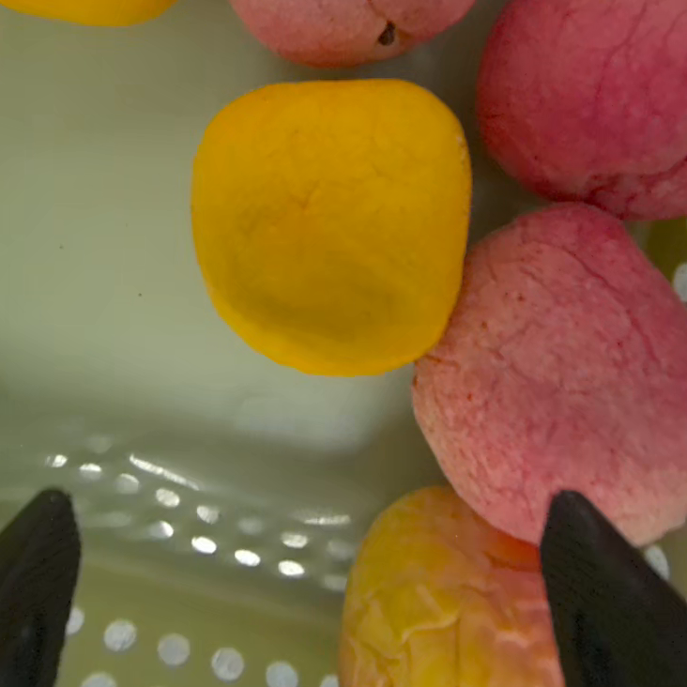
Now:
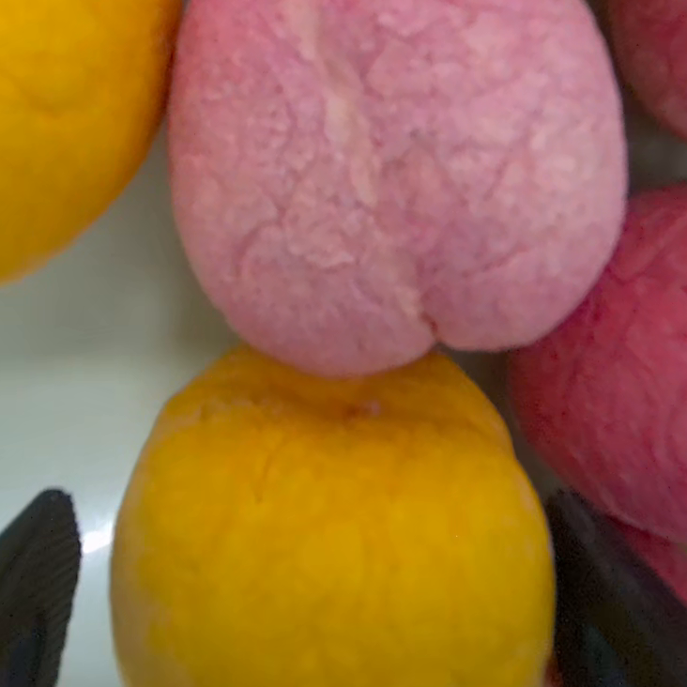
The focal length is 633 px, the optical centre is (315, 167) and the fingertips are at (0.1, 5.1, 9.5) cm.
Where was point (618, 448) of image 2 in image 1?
[522, 102]
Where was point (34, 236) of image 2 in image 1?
out of view
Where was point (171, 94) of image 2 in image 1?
out of view
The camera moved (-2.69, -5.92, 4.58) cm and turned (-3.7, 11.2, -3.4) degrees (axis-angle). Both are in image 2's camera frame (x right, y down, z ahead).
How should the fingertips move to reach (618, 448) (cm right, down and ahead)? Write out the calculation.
In image 1: (522, 102)
Lens distortion: small
With the camera's turn undone = (522, 102) rotated by (3.7, -11.2, 3.4) degrees = (397, 72)
Shift in y = 72 - 448 = -376 px
Pixels from centre = 72 - 167 = -95 px
Depth = (focal length · move down - pixels from centre · move ahead) / shift = (633 · (-5.92) - (-95) · 4.58) / (-376) = (-3747.36 - (-435.1)) / (-376) = -3312.26 / (-376) = 8.8 cm
Right of the camera ≈ 4.3 cm
Down from the camera ≈ 3.7 cm
Offset = (right, down, depth) - fingertips = (4.3, 3.7, 8.8) - (0.1, 5.1, 9.5) = (4.2, -1.4, -0.7) cm
Would closing now pinch that exact spot? maybe
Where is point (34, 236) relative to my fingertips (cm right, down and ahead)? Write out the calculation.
In image 1: out of view, so can't triangulate
Depth by eye ≈ 7.6 cm
Right of the camera = (x - centre x) · depth / focal length = (34 - 315) · 7.6 / 633 = -3.4 cm
Down from the camera = (y - centre y) · depth / focal length = (236 - 167) · 7.6 / 633 = 0.8 cm
Offset = (right, down, depth) - fingertips = (-3.4, 0.8, 7.6) - (0.1, 5.1, 9.5) = (-3.5, -4.3, -1.9) cm
Would closing now pinch that exact spot? no
